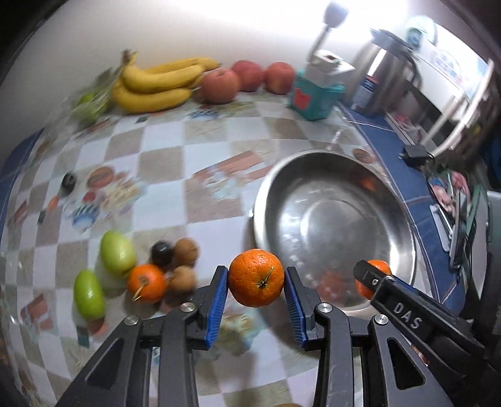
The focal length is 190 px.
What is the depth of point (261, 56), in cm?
33.6
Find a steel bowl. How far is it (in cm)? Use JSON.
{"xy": [404, 231], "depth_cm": 22.3}
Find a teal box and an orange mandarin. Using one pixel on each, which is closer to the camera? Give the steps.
Teal box: at (316, 97), depth ≈ 28.1 cm
Orange mandarin: at (256, 281), depth ≈ 10.6 cm
Depths: 10.6 < 28.1
Closer: orange mandarin
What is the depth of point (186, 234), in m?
0.200
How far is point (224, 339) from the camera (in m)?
0.159
